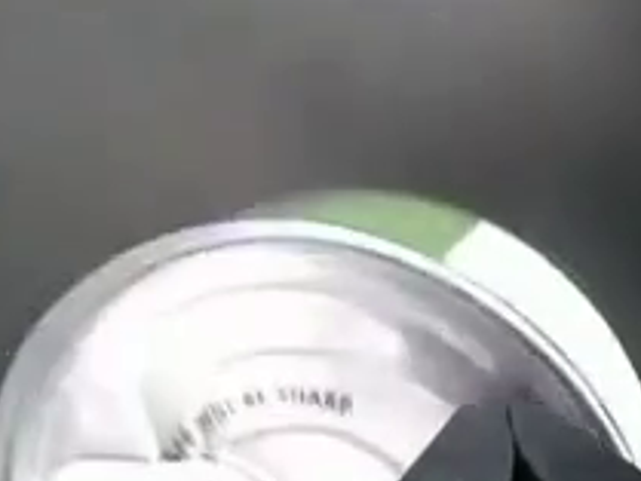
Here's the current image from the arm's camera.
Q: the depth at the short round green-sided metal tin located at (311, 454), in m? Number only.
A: 0.118
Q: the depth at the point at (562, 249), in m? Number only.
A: 0.136
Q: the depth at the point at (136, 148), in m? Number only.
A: 0.156
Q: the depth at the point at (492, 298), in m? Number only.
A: 0.109
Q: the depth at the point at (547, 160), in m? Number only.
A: 0.134
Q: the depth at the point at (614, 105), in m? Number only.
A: 0.130
